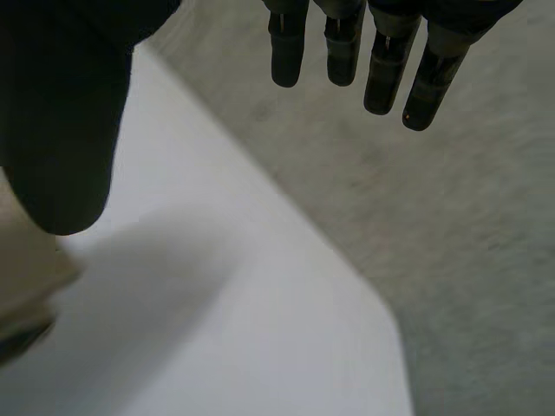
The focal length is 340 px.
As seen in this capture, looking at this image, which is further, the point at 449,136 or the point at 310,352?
the point at 449,136

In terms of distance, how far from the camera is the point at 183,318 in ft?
0.850

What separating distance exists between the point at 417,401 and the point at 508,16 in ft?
2.302

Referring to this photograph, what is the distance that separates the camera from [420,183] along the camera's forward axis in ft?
1.868

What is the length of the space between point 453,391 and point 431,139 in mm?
495

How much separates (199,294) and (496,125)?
50.5 centimetres

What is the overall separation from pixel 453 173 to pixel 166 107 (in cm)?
46.2

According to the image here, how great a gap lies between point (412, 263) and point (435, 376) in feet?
0.813

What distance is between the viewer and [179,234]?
323 mm

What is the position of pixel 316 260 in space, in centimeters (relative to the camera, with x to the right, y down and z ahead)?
(6.7, 8.8, 54.3)

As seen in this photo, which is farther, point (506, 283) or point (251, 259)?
point (506, 283)

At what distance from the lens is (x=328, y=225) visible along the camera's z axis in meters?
0.627

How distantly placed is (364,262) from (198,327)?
16.98 inches

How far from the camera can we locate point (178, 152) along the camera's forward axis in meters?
0.432

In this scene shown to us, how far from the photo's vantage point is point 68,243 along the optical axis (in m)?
0.235

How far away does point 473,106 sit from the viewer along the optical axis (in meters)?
0.519

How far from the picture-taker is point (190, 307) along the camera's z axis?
27.1cm

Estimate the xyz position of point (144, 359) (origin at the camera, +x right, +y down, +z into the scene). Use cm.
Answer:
(-8.3, 9.9, 21.7)

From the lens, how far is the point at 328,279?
1.740 ft

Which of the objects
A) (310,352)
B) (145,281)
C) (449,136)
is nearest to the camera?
(145,281)

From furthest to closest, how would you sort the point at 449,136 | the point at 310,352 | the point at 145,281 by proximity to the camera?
1. the point at 449,136
2. the point at 310,352
3. the point at 145,281

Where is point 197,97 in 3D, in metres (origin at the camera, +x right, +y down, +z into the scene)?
(-0.139, -0.194, 0.614)
